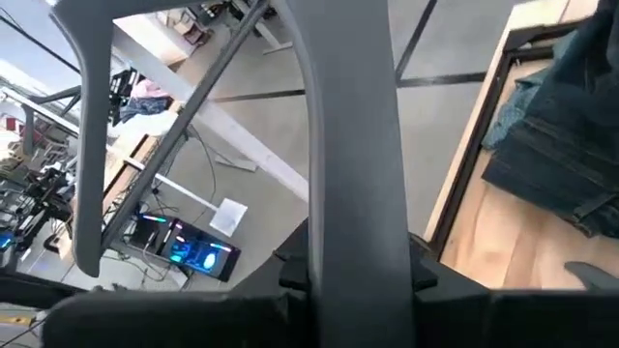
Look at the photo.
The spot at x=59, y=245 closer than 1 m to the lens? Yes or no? No
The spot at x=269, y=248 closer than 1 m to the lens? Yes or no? No
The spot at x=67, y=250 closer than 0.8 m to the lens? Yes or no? No
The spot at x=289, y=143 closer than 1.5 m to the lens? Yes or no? No
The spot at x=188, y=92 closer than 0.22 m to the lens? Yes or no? No
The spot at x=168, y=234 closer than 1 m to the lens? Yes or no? No
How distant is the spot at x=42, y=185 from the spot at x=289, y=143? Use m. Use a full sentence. The segment joining the spot at x=289, y=143 and the spot at x=42, y=185 has a length of 1.69 m.
